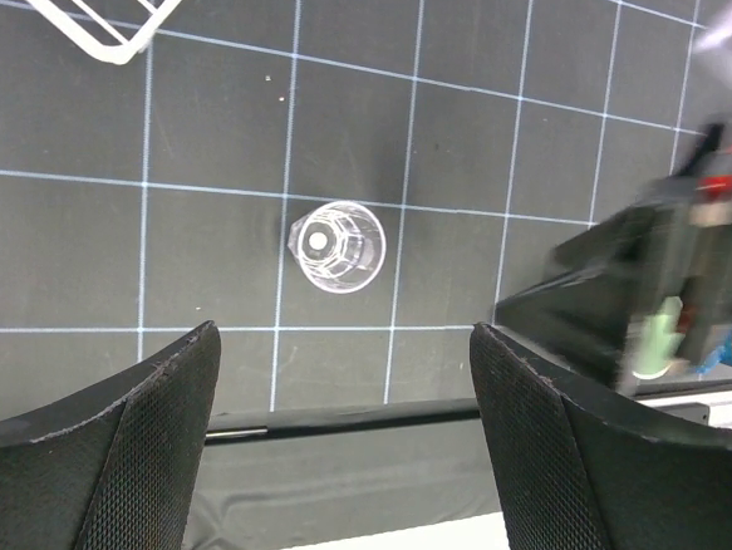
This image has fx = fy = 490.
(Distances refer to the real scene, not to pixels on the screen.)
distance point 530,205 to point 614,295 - 28.0 centimeters
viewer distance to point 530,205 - 47.9 centimeters
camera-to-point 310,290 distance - 41.1 centimeters
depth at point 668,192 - 18.2 centimeters
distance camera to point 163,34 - 34.6 centimeters
